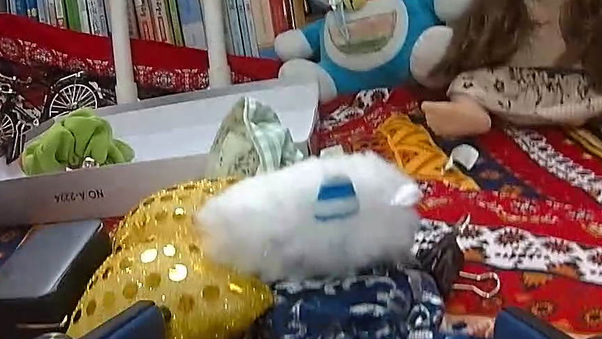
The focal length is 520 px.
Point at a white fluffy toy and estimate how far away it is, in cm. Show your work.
Pixel: (313, 226)
Opposite edges: (201, 241), (418, 201)
Span in the image = sqrt((418 - 201)^2 + (241 - 201)^2) = 221 px
Physical span: about 7.7 cm
Depth = focal length * physical span / span in the image = 520 * 7.7 / 221 = 18.1 cm
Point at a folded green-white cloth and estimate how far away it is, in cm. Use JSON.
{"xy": [258, 141], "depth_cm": 23.8}
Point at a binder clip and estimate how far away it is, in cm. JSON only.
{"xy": [473, 282], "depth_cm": 21.6}
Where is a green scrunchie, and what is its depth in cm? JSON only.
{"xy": [74, 149], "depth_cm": 33.5}
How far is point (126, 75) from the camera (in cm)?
54.3
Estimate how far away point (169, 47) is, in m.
0.579
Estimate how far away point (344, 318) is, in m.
0.153
